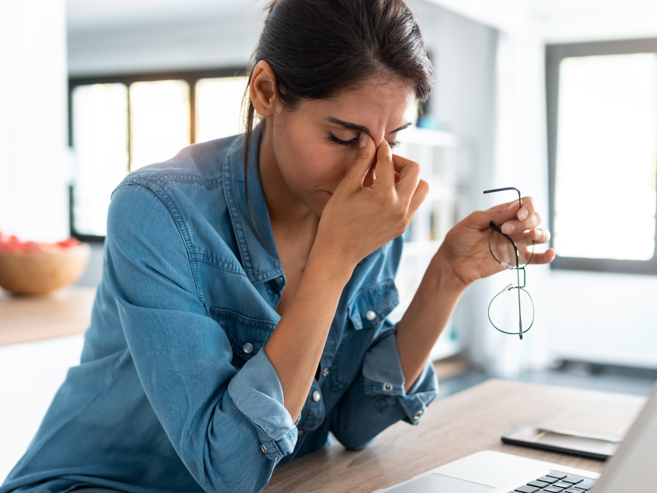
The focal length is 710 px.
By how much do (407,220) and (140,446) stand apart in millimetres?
474

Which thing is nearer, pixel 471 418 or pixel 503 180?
pixel 471 418

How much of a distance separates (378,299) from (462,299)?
4.12 metres

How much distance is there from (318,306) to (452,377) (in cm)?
392

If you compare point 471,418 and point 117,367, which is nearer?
point 117,367

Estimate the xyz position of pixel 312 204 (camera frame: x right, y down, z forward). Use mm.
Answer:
(-23, -60, 1016)

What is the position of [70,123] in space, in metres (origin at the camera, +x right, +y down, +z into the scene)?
(-2.39, -1.13, 6.64)

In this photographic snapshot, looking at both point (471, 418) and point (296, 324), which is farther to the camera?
point (471, 418)

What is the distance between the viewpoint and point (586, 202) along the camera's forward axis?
492cm

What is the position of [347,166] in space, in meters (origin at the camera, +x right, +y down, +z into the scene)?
(0.03, -0.11, 0.97)

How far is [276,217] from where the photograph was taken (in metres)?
1.12

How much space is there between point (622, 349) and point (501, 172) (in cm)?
147

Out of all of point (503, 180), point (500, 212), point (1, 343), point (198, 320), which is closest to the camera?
point (198, 320)

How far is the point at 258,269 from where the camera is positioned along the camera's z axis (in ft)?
3.32

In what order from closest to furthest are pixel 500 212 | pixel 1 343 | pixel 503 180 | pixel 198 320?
pixel 198 320 < pixel 500 212 < pixel 1 343 < pixel 503 180

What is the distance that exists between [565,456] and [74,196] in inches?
245

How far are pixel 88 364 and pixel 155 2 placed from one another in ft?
15.2

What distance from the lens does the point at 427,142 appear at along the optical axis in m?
4.65

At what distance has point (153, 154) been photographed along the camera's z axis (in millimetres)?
6277

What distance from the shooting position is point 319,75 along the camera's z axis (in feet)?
2.98

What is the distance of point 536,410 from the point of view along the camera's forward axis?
1243mm

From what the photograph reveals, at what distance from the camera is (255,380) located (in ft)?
2.71

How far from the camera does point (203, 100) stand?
234 inches
